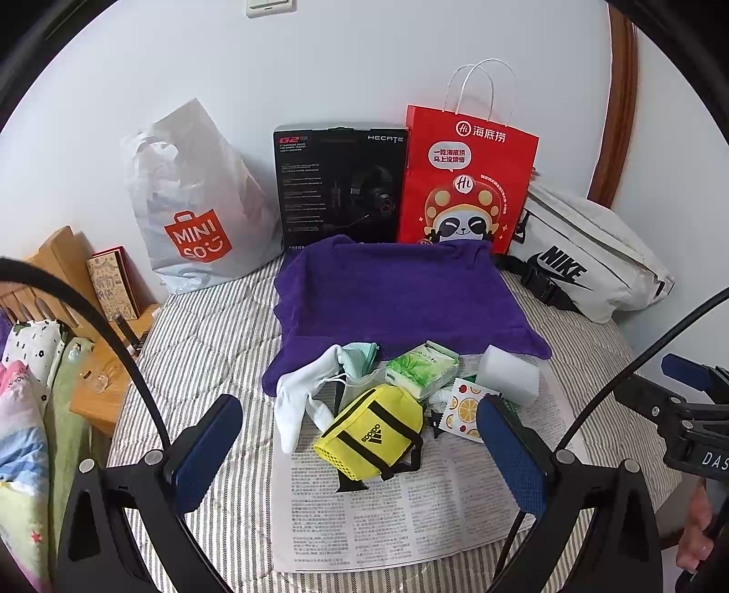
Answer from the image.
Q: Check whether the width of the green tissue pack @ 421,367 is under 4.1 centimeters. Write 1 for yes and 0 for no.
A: 0
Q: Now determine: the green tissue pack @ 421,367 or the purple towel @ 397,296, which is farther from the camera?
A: purple towel
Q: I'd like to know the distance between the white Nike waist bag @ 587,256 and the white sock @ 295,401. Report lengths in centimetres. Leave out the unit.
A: 52.2
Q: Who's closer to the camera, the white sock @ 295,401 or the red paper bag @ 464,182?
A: white sock
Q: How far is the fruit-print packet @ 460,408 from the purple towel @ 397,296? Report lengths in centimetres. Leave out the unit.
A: 20.2
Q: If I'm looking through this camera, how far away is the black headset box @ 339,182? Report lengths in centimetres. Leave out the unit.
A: 41.5
